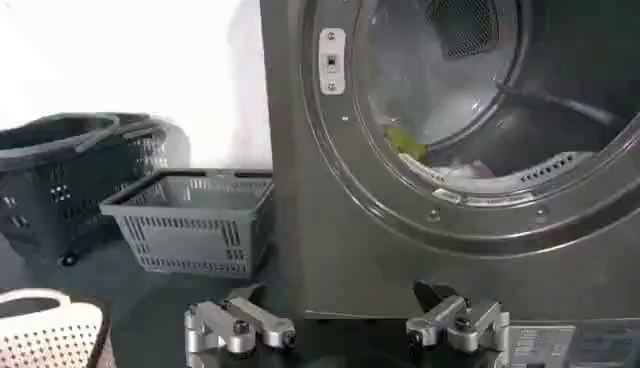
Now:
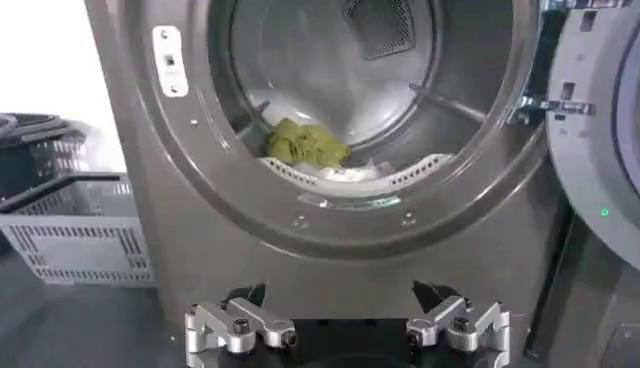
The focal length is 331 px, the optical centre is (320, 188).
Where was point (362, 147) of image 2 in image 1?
[437, 147]
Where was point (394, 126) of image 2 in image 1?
[471, 126]
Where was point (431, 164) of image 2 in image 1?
[564, 162]
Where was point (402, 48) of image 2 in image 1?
[484, 49]
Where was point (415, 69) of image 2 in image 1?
[496, 69]
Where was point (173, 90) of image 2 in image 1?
[330, 88]
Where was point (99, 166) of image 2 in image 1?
[177, 163]
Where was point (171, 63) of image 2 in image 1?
[332, 63]
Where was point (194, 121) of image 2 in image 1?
[345, 118]
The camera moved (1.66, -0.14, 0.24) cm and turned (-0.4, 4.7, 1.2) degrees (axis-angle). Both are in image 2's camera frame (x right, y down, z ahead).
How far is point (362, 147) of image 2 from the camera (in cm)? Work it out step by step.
Same point in image 1: (437, 147)
Lens distortion: small
Without the rotation = (437, 147) rotated by (0.4, -4.7, -1.2) degrees = (406, 144)
Disparity in x = 406 − 362 = 44 px
Pixels from centre = 406 − 320 = 86 px
Depth = (focal length × move right − pixels from centre × move ahead) / disparity = (331 × 1.66 − 86 × 0.24) / 44 = (549.46 − 20.64) / 44 = 528.82 / 44 = 12.0 cm
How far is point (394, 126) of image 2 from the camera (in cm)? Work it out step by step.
Same point in image 1: (471, 126)
Lens distortion: small
Without the rotation = (471, 126) rotated by (0.4, -4.7, -1.2) degrees = (438, 123)
Disparity in x = 438 − 394 = 44 px
Pixels from centre = 438 − 320 = 118 px
Depth = (focal length × move right − pixels from centre × move ahead) / disparity = (331 × 1.66 − 118 × 0.24) / 44 = (549.46 − 28.32) / 44 = 521.14 / 44 = 11.8 cm
